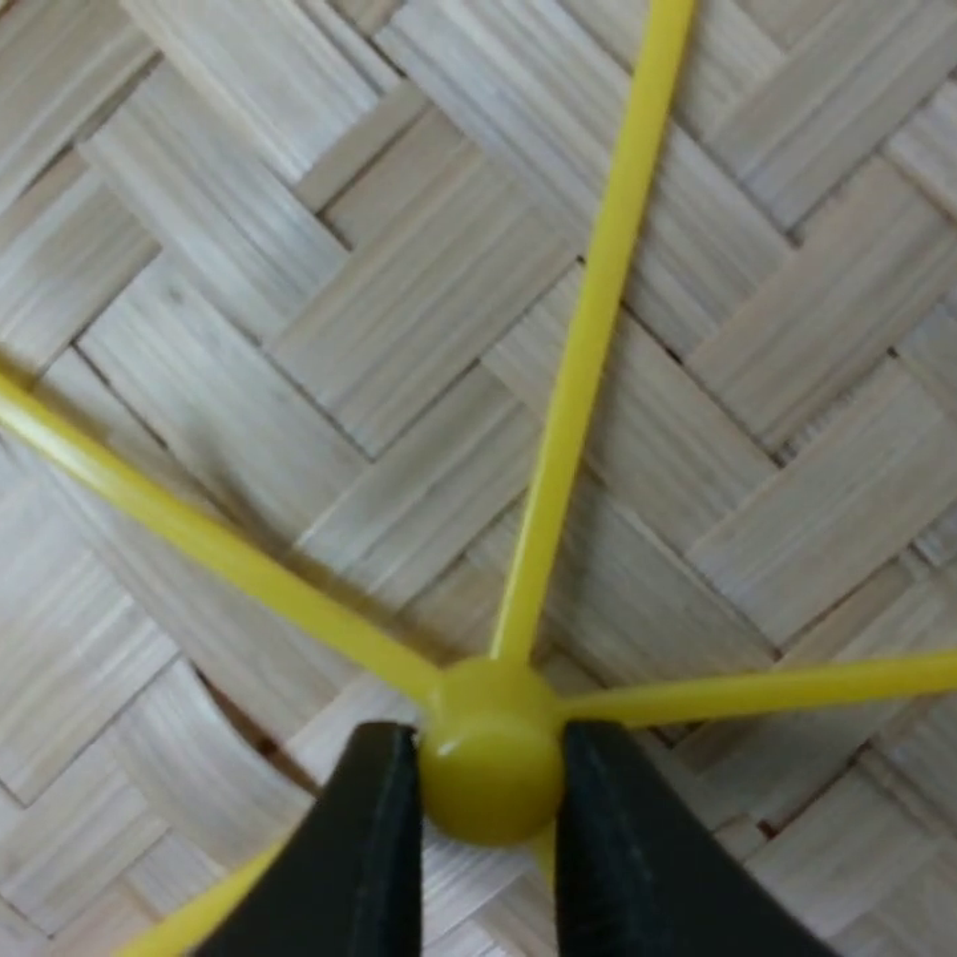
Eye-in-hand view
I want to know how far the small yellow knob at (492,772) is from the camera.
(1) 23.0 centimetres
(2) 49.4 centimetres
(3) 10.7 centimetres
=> (3) 10.7 centimetres
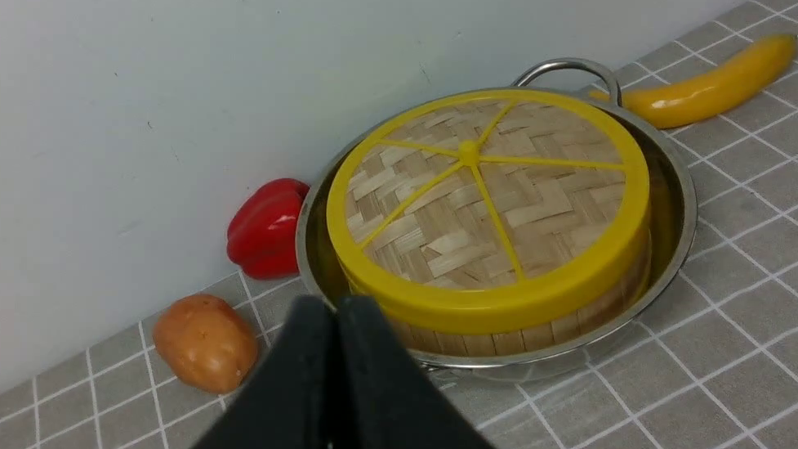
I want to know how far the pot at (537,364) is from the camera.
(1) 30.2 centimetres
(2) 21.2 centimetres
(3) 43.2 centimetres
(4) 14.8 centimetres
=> (3) 43.2 centimetres
